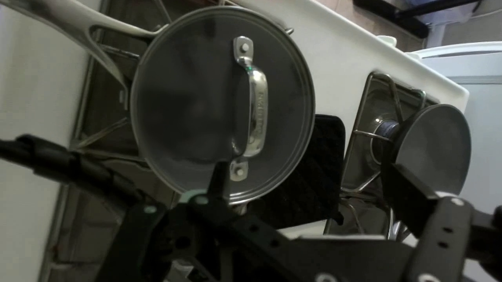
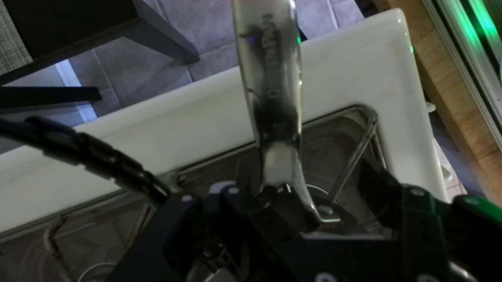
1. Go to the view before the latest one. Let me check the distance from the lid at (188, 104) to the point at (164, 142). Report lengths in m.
Roughly 0.036 m.
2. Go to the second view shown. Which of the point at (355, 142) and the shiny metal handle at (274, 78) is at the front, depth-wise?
The shiny metal handle at (274, 78).
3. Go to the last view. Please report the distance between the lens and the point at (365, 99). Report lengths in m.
Roughly 0.280 m.
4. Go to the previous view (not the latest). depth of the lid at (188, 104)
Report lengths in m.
Roughly 0.233 m.
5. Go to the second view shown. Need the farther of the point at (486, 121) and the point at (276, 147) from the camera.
The point at (486, 121).
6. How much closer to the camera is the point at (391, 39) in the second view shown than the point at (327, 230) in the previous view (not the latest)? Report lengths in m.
0.223 m.
